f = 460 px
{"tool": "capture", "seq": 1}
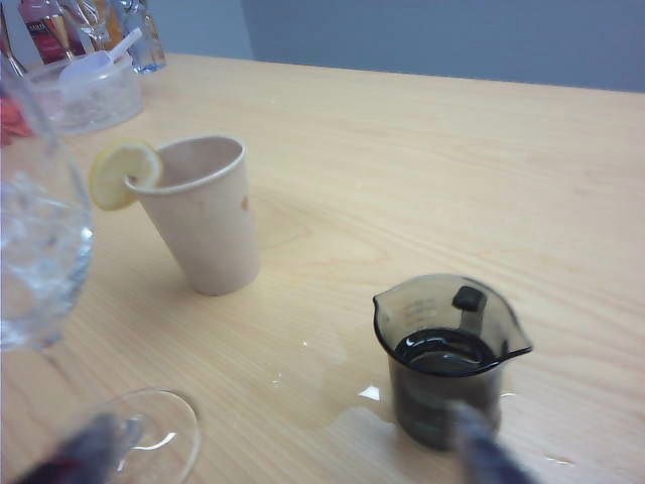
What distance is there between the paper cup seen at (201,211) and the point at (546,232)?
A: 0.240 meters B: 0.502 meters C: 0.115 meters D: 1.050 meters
A
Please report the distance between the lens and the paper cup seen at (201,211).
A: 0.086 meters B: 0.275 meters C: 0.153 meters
B
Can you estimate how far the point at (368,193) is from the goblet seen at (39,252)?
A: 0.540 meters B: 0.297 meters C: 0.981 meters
B
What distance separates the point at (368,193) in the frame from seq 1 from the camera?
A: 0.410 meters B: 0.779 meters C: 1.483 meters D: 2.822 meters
A
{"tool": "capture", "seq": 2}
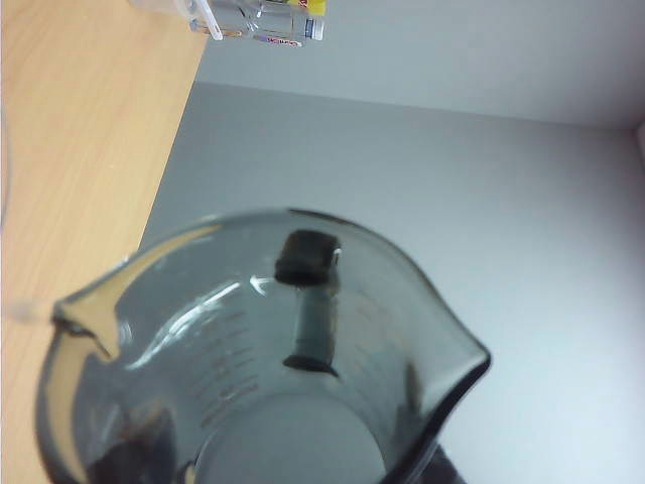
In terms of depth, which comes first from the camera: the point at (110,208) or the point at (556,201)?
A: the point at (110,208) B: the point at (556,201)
A
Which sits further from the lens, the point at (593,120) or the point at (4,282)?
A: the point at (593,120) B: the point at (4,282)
A
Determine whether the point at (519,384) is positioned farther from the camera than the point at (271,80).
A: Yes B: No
B
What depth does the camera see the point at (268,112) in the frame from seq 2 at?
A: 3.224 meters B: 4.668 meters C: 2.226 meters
C
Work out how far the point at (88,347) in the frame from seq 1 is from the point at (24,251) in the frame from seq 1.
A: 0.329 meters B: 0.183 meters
B
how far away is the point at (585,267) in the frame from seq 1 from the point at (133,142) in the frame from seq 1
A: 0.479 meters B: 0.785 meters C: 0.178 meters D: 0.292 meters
D
